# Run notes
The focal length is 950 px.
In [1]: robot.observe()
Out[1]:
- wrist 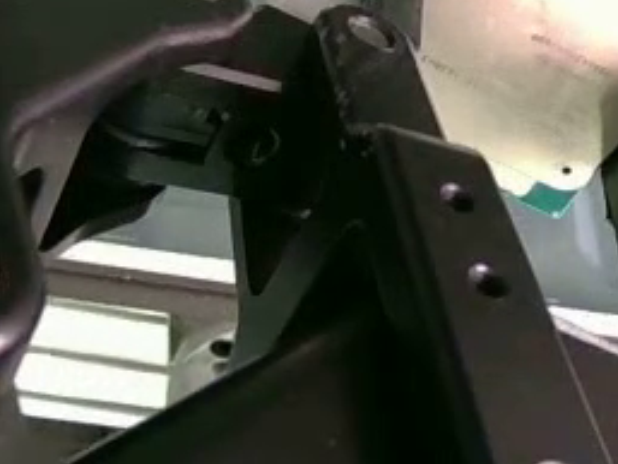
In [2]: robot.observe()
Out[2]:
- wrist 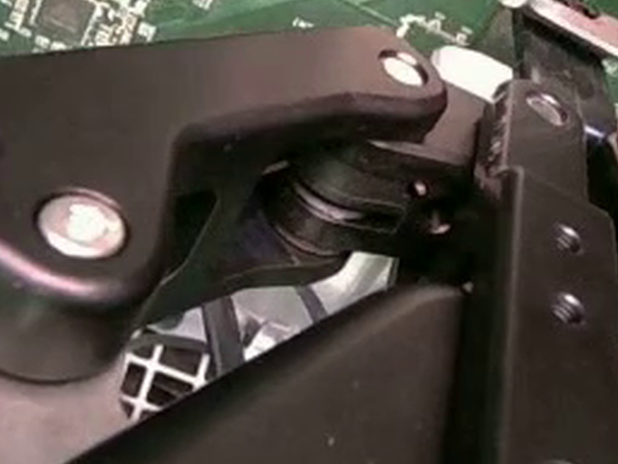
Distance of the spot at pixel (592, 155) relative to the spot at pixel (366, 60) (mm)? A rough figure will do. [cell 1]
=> It's about 55 mm.
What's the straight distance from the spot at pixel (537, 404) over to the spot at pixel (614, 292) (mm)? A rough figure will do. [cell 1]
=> Straight line: 171 mm.
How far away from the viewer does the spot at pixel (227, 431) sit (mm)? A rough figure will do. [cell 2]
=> The depth is 69 mm.
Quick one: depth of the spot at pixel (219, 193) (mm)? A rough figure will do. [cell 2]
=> Somewhere near 100 mm.
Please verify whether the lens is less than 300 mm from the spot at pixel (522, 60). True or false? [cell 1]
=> true
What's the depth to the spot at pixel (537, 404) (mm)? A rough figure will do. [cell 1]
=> Roughly 71 mm from the viewpoint.
